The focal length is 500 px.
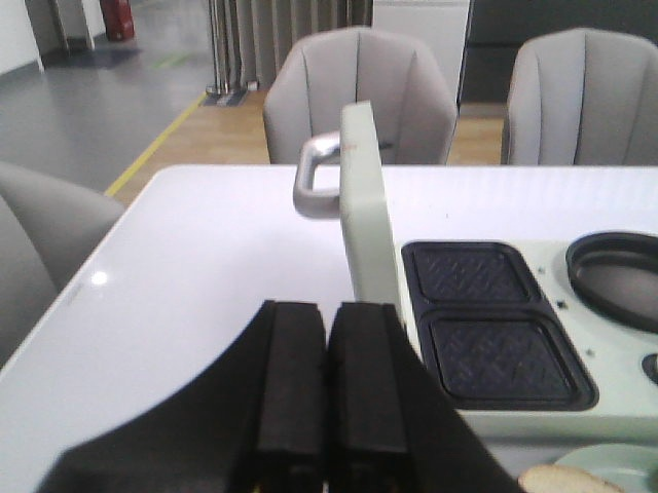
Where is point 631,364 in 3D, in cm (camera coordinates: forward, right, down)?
(44.2, 26.2, 12.2)

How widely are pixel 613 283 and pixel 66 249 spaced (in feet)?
2.375

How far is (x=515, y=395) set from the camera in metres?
0.416

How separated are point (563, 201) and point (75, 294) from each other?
0.734 meters

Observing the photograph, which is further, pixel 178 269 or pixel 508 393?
pixel 178 269

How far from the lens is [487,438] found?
17.57 inches

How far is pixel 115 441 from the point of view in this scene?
63 millimetres

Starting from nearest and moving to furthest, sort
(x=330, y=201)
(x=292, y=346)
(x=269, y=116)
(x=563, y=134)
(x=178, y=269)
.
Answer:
1. (x=292, y=346)
2. (x=330, y=201)
3. (x=178, y=269)
4. (x=269, y=116)
5. (x=563, y=134)

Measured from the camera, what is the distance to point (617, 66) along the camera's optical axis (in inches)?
51.72

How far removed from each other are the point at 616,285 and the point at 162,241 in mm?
579

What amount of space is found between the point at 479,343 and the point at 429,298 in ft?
0.234

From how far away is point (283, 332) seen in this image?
9.8 centimetres

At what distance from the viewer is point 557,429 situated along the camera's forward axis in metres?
0.409

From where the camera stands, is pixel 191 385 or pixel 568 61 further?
pixel 568 61

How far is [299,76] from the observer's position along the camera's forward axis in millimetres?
1286

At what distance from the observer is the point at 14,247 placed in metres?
0.693

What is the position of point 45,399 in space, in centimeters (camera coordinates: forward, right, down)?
(49.1, -27.4, 17.0)

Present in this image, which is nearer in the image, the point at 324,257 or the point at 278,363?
the point at 278,363

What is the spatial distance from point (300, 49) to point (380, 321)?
49.96 inches

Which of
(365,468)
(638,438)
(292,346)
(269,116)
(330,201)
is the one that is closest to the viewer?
(365,468)

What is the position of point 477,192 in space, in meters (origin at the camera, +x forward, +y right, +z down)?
(0.858, 0.251, -0.053)

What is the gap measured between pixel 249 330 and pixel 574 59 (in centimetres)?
146.1

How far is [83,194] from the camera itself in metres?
0.777
